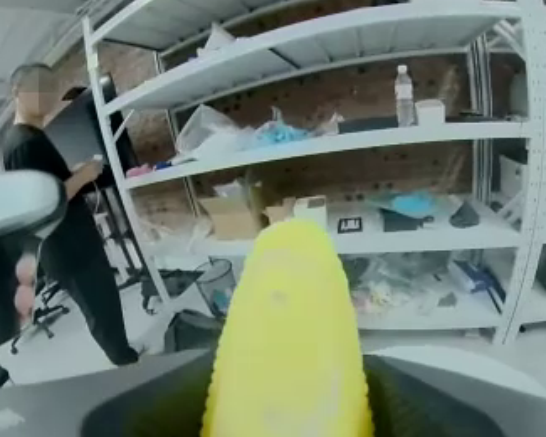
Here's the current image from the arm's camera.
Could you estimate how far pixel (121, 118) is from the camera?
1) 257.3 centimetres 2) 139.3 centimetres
2
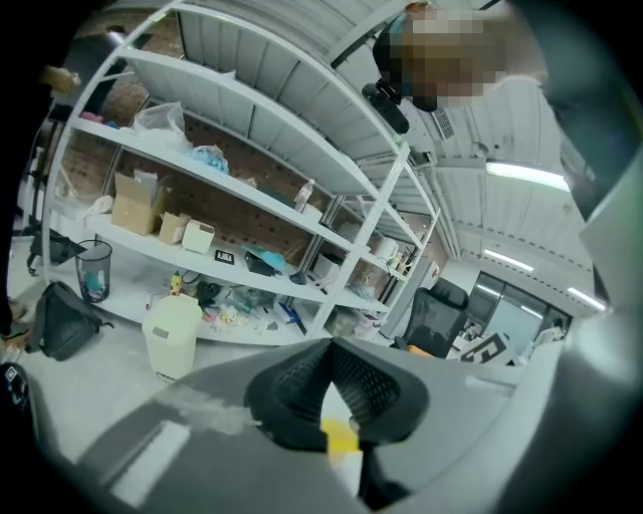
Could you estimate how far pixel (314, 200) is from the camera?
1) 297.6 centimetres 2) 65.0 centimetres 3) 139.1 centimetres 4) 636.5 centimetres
3
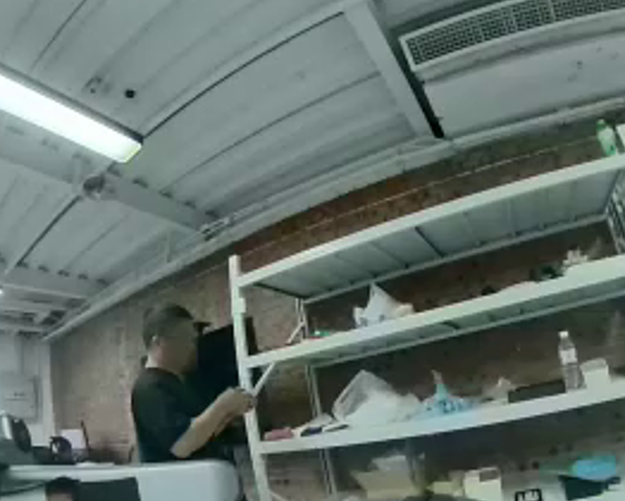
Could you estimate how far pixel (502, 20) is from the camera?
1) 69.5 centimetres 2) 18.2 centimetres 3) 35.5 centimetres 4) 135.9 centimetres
4
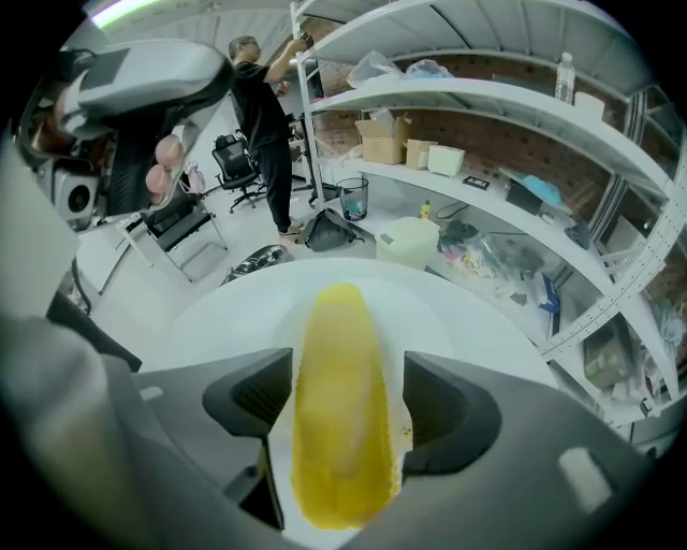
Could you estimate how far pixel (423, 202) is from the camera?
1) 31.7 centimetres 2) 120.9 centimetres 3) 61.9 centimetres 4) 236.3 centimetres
2
